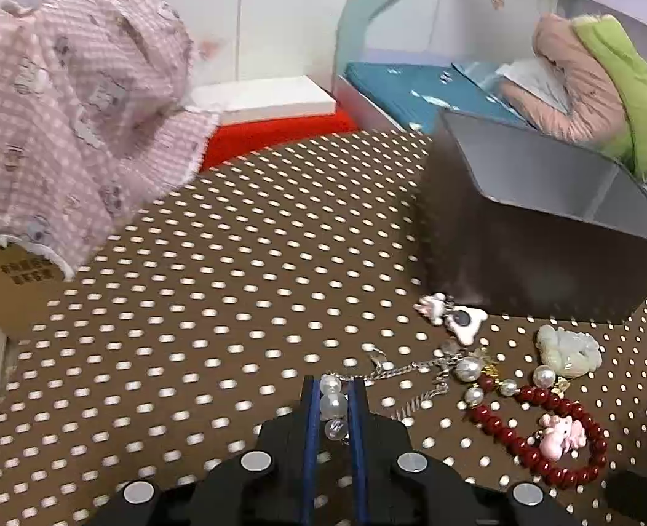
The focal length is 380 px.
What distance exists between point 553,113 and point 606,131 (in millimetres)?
205

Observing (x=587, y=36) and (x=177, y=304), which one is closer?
(x=177, y=304)

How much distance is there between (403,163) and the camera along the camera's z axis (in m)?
0.28

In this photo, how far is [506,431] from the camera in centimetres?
13.1

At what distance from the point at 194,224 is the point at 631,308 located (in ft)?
0.89

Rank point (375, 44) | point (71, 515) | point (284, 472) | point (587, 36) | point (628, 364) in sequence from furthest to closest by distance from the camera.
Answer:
point (375, 44)
point (587, 36)
point (628, 364)
point (71, 515)
point (284, 472)

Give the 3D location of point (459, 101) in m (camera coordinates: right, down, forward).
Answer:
(0.468, -0.573, 1.183)

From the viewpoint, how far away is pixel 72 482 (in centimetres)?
10.4

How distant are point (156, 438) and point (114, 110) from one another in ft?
2.54

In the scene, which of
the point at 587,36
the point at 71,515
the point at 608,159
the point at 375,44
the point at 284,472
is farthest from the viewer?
the point at 375,44

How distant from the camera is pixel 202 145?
3.356ft

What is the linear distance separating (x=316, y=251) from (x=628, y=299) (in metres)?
0.19

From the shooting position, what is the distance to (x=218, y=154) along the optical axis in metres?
1.09

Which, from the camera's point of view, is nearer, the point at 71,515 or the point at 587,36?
the point at 71,515

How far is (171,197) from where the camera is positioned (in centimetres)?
22.8

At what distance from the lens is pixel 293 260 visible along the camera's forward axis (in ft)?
0.65

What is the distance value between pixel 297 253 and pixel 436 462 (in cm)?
14.2

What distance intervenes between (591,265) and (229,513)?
183 millimetres

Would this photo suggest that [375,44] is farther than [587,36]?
Yes

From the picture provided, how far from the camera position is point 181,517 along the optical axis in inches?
2.41

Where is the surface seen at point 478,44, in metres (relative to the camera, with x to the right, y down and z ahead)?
(0.695, -1.016, 1.418)

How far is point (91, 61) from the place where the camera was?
0.53 m

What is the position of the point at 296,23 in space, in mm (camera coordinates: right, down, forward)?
(-103, -877, 1180)
